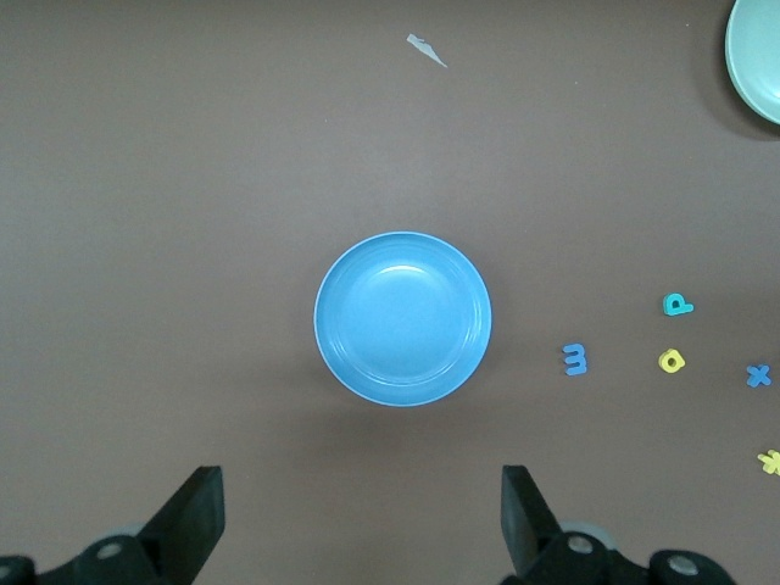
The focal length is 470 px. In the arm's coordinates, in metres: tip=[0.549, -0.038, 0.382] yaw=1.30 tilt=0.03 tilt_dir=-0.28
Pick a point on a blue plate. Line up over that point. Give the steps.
Blue plate: at (404, 318)
Spot straight below the gripper: (385, 311)
Error right in the picture ≈ 0.021 m
Error up in the picture ≈ -0.009 m
Picture right, in the arm's axes = (cos(yaw), sin(yaw)) = (cos(1.30), sin(1.30)) = (0.267, 0.964)
Picture up, in the arm's axes = (-sin(yaw), cos(yaw)) = (-0.964, 0.267)
Move = error right · picture right + error up · picture up = 0.021 · (0.267, 0.964) + (-0.009) · (-0.964, 0.267) = (0.014, 0.018) m
Goal = tip + move = (0.549, -0.038) + (0.014, 0.018) = (0.563, -0.020) m
Length of the move = √(0.014² + 0.018²) = 0.023 m
Lined up to begin with (within 0.02 m)? 0.023 ≥ 0.02, so no
